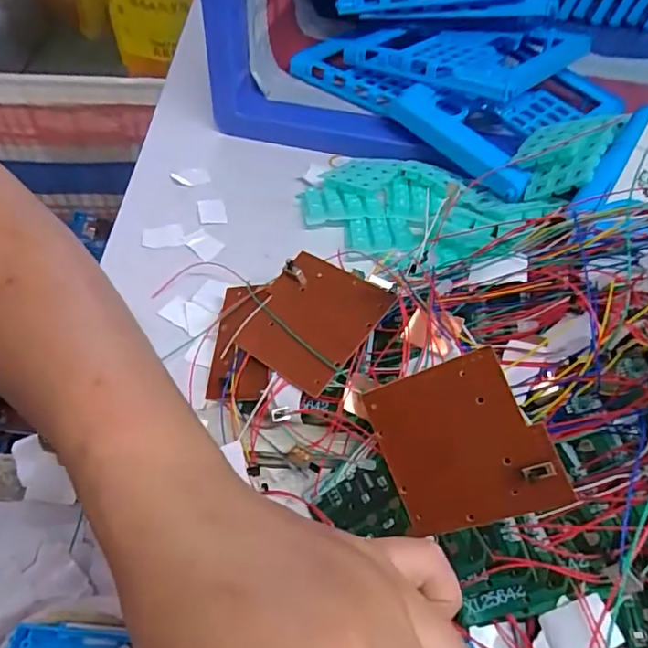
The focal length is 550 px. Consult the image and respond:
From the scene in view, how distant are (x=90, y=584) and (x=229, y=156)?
1.154 feet

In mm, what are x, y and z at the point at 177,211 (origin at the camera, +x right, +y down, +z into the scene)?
(-113, -87, 426)

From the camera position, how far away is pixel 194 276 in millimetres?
380

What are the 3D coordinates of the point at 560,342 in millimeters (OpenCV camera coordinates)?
(104, 8, 248)

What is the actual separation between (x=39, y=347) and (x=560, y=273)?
23.8cm

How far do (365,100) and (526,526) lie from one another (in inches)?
15.02

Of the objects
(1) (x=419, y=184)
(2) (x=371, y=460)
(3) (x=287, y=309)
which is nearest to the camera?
(2) (x=371, y=460)

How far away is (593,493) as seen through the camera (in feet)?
0.76

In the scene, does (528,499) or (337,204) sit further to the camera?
(337,204)

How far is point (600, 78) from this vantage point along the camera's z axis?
0.55 meters

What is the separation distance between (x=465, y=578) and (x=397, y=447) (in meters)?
0.06

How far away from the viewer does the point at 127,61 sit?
1.51m

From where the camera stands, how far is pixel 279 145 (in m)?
0.49

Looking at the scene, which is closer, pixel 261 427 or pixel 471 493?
pixel 471 493

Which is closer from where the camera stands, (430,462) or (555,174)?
(430,462)

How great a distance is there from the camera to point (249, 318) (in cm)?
33.3

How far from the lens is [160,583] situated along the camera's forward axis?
6.68 inches

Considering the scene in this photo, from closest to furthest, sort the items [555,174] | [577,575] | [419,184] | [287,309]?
[577,575]
[287,309]
[555,174]
[419,184]

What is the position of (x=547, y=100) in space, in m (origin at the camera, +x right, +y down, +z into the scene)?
(0.188, -0.189, 0.473)

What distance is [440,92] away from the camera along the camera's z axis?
0.45m

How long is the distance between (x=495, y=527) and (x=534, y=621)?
47mm

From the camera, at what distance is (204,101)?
1.602 ft

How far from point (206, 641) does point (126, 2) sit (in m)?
1.55
